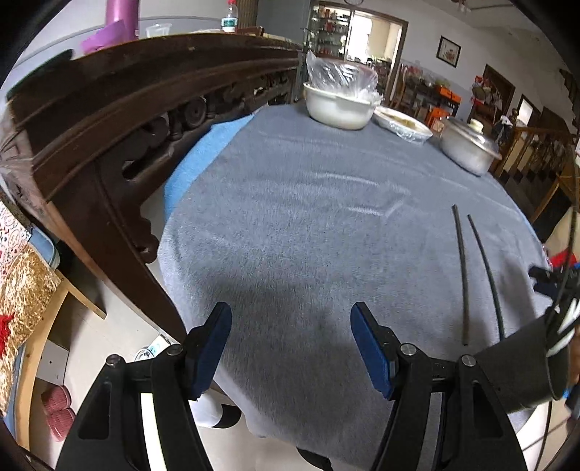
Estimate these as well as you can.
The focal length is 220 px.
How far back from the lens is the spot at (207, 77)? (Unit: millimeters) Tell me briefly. Close to 275 mm.
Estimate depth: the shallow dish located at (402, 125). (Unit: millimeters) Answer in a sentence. That's 466 mm.
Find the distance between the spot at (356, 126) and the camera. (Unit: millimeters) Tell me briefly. 436 mm or so.
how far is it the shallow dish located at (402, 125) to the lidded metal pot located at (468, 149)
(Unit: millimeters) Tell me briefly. roughly 194 mm
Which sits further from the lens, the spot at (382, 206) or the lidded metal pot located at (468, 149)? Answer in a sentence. The lidded metal pot located at (468, 149) is the farther one.
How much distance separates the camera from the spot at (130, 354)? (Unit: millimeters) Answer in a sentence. That's 614 mm.
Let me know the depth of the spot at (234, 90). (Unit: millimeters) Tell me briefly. Somewhere near 385 mm.
